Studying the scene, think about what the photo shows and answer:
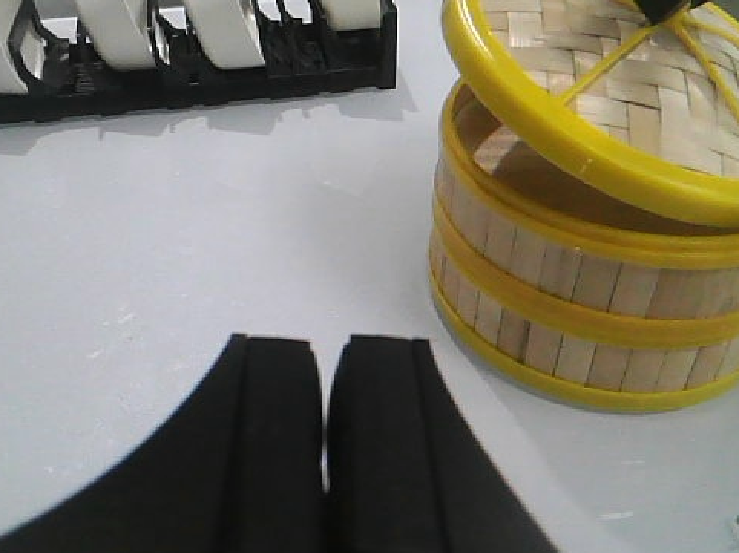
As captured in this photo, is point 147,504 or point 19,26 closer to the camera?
point 147,504

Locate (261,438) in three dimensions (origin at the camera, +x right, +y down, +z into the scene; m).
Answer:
(-0.013, 0.019, 0.089)

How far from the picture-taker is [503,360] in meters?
0.458

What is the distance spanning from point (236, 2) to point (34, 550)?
0.625 m

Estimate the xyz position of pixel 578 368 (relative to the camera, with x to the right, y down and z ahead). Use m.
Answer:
(0.116, 0.051, 0.433)

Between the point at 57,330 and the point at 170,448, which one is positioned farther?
the point at 57,330

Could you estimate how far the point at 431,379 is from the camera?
0.344 feet

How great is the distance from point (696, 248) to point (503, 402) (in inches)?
5.75

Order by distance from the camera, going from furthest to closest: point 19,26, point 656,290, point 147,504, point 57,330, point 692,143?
point 19,26 → point 57,330 → point 656,290 → point 692,143 → point 147,504

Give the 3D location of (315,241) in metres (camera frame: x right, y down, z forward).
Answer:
(-0.040, -0.026, 0.555)

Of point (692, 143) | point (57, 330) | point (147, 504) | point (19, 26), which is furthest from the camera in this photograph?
point (19, 26)

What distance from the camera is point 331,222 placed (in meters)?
0.571

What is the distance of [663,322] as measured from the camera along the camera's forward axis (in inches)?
15.57

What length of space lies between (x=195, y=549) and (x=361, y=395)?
0.035 meters

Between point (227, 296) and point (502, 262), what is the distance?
19.7 centimetres

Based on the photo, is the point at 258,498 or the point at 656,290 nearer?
the point at 258,498

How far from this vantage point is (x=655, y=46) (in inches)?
15.53

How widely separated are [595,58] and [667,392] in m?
0.190

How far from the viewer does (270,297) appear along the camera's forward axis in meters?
0.514

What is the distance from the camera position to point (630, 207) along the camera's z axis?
0.365 m

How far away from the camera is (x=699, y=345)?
0.410 metres

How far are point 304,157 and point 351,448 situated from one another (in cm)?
56.0

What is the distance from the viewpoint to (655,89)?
1.226 feet
